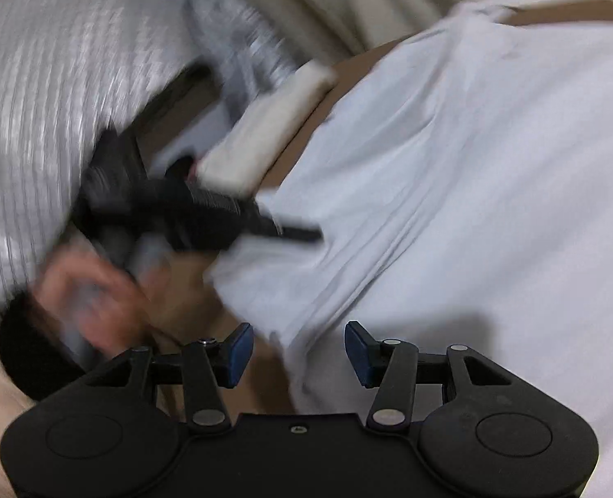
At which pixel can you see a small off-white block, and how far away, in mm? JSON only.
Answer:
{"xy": [269, 128], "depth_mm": 492}

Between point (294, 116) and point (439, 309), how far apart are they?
1.494 feet

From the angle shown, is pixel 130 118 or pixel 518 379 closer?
pixel 518 379

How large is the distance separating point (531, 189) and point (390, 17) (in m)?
0.897

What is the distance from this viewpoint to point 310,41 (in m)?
1.054

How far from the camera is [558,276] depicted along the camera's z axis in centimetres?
11.2

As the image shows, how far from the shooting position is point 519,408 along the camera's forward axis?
50 mm

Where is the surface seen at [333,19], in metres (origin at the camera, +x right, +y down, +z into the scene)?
(0.121, -0.994, 1.036)

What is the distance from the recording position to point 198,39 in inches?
35.70

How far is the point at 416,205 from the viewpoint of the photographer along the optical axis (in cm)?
20.2

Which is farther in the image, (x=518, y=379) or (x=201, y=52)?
(x=201, y=52)

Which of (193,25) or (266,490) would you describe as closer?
(266,490)

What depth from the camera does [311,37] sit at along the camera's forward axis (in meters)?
1.052

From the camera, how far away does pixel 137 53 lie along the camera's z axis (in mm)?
759

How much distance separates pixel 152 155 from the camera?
1031 millimetres

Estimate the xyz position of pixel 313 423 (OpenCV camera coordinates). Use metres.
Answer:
(0.002, 0.036, 0.056)

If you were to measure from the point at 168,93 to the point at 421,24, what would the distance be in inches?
34.44

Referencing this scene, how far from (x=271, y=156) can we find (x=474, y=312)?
1.337 feet
